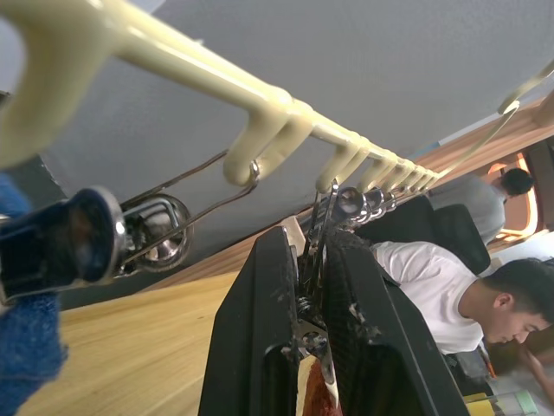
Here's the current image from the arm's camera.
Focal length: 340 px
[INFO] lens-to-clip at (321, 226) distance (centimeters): 9
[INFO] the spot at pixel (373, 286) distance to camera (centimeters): 7
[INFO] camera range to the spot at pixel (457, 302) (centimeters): 107
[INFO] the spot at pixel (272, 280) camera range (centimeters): 7
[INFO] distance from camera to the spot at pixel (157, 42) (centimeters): 5
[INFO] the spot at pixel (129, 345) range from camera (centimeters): 28
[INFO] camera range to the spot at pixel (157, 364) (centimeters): 29
